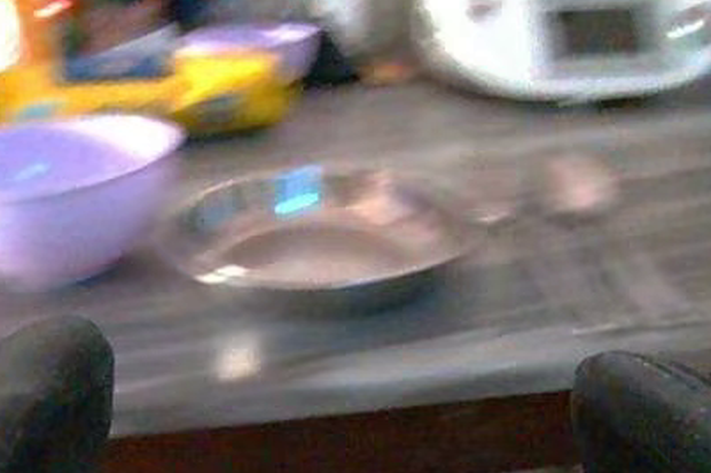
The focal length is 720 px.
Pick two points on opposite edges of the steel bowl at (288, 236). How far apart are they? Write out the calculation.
Real span ~ 15.3 cm
Opposite edges: (162, 229), (468, 246)
Span in the image = sqrt((468 - 162)**2 + (246 - 229)**2) = 306 px
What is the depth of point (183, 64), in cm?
60.2
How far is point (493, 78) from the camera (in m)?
0.637
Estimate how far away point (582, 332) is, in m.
0.316
